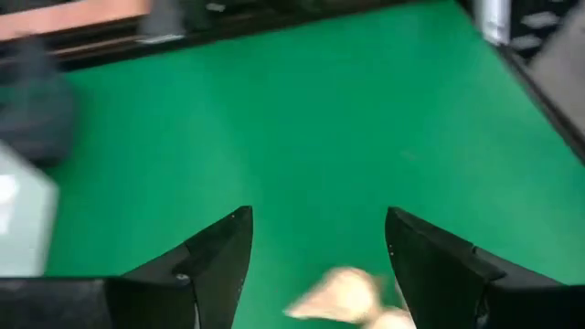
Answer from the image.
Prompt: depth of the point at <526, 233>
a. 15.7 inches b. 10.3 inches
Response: b. 10.3 inches

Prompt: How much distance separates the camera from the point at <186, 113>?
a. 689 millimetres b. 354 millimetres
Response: b. 354 millimetres

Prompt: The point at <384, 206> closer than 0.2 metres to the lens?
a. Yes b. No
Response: b. No

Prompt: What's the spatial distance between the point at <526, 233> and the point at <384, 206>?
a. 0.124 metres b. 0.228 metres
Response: a. 0.124 metres

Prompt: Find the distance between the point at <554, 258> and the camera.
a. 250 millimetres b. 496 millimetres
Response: a. 250 millimetres

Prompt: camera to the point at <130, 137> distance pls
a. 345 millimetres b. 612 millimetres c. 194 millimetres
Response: a. 345 millimetres

